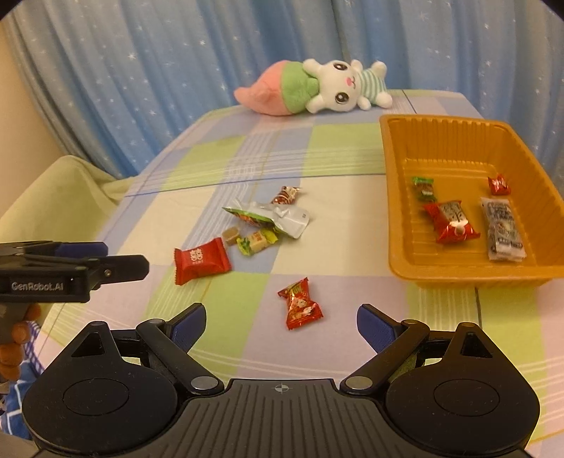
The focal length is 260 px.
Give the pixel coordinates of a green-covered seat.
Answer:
(53, 197)

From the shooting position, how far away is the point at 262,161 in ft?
1.47

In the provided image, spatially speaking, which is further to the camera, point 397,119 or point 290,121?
point 290,121

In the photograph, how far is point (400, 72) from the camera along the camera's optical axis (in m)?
0.60

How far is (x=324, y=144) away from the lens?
1.434 feet

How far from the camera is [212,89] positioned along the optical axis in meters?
0.77

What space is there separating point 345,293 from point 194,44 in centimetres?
86.4

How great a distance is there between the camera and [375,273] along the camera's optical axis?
25.2 centimetres

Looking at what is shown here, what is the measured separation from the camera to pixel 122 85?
805 mm

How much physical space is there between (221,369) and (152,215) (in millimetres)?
327

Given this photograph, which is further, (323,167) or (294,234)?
(323,167)

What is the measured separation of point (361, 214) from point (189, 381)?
0.29 m

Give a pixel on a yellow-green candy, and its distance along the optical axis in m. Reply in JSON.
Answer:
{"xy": [256, 241], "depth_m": 0.308}

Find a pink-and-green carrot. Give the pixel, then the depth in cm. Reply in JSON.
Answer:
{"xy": [314, 86], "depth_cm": 49.1}

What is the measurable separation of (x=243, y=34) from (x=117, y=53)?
50.9 centimetres

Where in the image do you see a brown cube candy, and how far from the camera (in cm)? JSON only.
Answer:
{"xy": [231, 234], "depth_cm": 32.9}

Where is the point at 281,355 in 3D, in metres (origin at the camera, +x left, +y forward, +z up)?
(-0.001, 0.222, -0.100)

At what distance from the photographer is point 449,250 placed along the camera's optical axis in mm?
239

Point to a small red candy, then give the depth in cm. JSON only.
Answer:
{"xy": [300, 303], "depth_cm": 23.4}

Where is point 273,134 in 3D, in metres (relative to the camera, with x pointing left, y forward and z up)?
(0.016, 0.521, 0.230)

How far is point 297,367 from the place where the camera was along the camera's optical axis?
211mm

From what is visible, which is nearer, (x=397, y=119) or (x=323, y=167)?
(x=397, y=119)

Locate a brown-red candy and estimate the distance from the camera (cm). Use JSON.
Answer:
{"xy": [286, 194], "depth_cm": 35.2}
